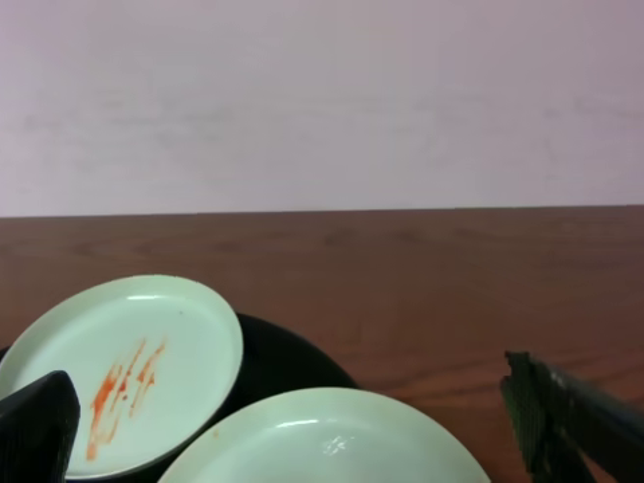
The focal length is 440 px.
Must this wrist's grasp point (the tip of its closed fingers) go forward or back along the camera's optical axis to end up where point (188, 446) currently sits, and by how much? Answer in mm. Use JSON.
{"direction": "forward", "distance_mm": 168}

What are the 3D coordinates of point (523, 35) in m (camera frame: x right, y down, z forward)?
(0.239, -0.245, 0.539)

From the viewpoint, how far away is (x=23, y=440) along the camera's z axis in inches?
2.87

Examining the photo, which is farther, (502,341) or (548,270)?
(548,270)

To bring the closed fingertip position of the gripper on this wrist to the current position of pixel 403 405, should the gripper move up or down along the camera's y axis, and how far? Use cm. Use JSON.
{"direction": "down", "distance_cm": 6.9}

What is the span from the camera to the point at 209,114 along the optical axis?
570 mm

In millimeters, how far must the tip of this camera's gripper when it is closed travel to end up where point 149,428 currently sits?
237

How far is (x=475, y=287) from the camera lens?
1.504ft

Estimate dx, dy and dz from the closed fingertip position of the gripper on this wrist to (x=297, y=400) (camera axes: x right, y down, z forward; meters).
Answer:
(-0.007, 0.070, 0.191)

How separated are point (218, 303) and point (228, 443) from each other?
128 millimetres

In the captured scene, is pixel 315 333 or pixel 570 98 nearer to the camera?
pixel 315 333

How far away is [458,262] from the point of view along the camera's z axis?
502 mm

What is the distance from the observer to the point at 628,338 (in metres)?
0.389

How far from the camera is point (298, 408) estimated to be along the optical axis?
0.284 m

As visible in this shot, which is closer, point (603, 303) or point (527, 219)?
point (603, 303)

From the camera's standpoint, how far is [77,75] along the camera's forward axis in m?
0.543

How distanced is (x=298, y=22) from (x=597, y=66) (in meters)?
0.366

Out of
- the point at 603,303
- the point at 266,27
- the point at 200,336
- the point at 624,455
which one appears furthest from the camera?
the point at 266,27

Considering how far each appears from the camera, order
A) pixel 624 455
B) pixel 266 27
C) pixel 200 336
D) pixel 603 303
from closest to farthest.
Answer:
1. pixel 624 455
2. pixel 200 336
3. pixel 603 303
4. pixel 266 27

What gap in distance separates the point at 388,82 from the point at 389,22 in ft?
0.226

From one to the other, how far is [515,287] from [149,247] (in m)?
0.423

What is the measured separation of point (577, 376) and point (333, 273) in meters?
0.236

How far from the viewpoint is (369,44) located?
0.539m

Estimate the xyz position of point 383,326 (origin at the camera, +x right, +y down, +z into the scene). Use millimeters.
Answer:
(54, 77, 402)

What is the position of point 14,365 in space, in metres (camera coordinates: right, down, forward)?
(-0.235, 0.095, 0.309)

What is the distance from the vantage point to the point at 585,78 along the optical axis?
0.563 m

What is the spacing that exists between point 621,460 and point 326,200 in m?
0.566
